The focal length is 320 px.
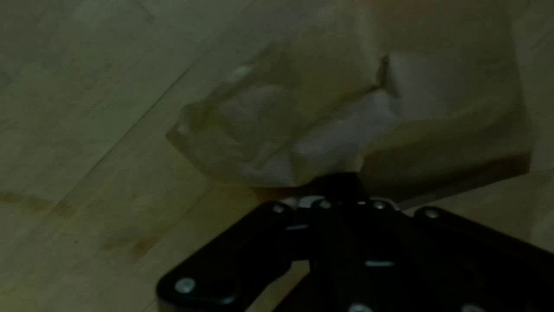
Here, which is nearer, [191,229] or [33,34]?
[33,34]

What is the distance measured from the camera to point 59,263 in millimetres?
162

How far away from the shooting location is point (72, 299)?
169 millimetres

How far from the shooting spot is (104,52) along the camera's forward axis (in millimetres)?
135

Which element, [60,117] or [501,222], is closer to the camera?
[60,117]

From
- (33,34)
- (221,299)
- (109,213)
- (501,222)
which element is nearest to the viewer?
(221,299)

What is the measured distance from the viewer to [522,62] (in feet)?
0.535

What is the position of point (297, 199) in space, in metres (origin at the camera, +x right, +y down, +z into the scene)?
(0.009, 0.021, 0.159)

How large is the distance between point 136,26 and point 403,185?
14.9 centimetres

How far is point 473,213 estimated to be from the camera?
0.186 m

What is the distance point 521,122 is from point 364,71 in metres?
0.097

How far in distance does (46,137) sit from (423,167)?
18.3 centimetres

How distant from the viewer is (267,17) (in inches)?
5.48

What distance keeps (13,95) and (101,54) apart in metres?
0.042

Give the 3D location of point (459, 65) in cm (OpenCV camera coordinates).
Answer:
(8.7, -4.5, 15.4)

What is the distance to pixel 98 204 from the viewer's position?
0.155 metres

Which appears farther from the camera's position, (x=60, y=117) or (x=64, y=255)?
(x=64, y=255)

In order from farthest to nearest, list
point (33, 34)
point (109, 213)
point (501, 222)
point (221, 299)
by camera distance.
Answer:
point (501, 222)
point (109, 213)
point (33, 34)
point (221, 299)

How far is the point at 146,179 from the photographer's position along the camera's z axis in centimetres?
15.5

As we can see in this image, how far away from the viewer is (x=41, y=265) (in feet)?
0.527

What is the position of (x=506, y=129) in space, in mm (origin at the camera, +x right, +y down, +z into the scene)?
(122, -15, 170)

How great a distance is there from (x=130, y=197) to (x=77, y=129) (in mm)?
39

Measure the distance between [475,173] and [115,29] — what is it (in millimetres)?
193
